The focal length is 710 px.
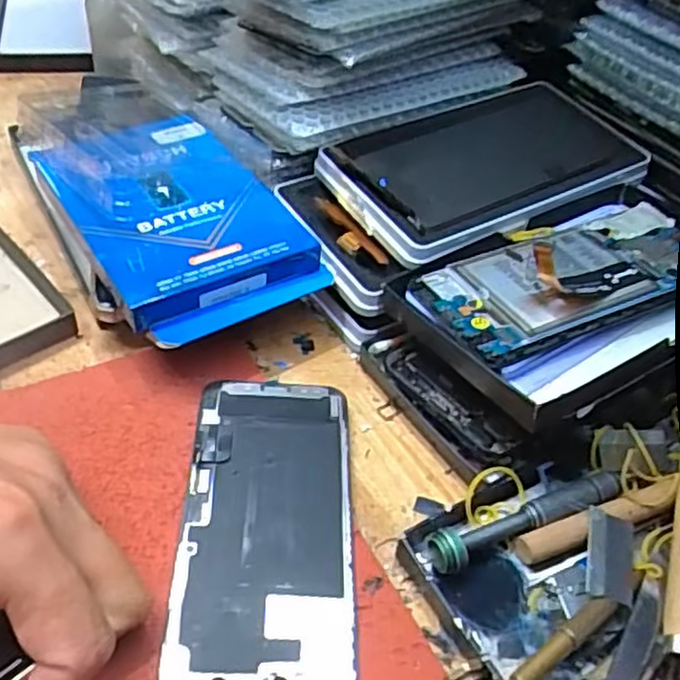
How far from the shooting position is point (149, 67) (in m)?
0.47

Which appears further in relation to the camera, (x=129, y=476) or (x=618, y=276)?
(x=618, y=276)

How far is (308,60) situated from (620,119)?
19.0cm

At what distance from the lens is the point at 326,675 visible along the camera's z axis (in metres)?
0.25

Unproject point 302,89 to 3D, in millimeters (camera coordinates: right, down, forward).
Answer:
(-20, -132, 375)

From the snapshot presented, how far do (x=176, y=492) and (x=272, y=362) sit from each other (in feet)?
0.29

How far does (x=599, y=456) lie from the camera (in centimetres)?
31.2

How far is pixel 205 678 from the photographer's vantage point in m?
0.24

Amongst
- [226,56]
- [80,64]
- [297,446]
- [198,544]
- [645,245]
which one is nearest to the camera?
[198,544]

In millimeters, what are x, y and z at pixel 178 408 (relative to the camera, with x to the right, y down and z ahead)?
(-75, 32, 329)

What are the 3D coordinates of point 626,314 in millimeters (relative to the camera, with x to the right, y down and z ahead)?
(130, -11, 321)

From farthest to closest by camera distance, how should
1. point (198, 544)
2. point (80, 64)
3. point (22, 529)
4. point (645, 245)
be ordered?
point (80, 64) > point (645, 245) > point (198, 544) > point (22, 529)

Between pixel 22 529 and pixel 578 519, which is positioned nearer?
pixel 22 529

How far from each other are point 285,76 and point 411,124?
7.8 cm

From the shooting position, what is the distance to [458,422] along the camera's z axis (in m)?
0.32

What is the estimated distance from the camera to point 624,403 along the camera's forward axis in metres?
0.32

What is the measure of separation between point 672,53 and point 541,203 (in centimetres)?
10.1

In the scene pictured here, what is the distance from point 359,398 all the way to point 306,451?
0.05 meters

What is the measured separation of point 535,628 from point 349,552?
2.99 inches

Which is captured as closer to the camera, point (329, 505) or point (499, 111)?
point (329, 505)

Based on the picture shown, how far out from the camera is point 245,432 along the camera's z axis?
0.32 m

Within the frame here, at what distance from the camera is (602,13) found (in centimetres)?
39.1

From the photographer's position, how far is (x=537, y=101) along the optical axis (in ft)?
1.44
